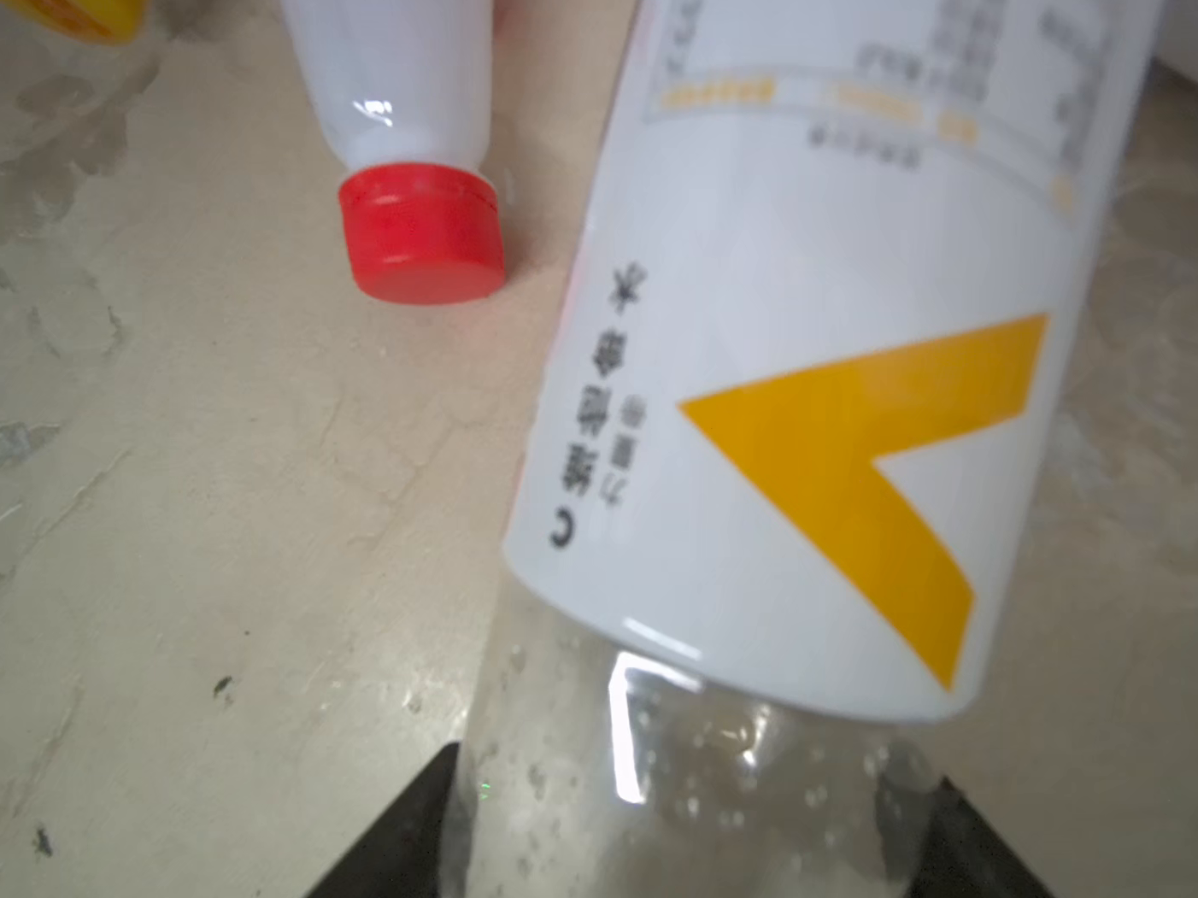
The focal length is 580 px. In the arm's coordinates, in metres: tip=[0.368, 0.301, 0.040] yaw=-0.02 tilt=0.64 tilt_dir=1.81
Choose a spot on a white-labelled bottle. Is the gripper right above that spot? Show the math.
White-labelled bottle: pixel (801, 355)
Spot straight below the gripper: (703, 750)
Error right in the image: about 0.020 m
Error up in the image: about 0.054 m
Image right, in the arm's axes = (cos(yaw), sin(yaw)) = (cos(-0.02), sin(-0.02)) = (1.000, -0.020)
Image up, in the arm's axes = (-sin(yaw), cos(yaw)) = (0.020, 1.000)
Move = error right * image right + error up * image up = 0.020 * (1.000, -0.020) + 0.054 * (0.020, 1.000) = (0.021, 0.054) m
New position = tip + move = (0.368, 0.301) + (0.021, 0.054) = (0.389, 0.355) m
Length of the move = sqrt(0.021^2 + 0.054^2) = 0.058 m
Lined up (within 0.02 m)? 0.058 >= 0.02, so no
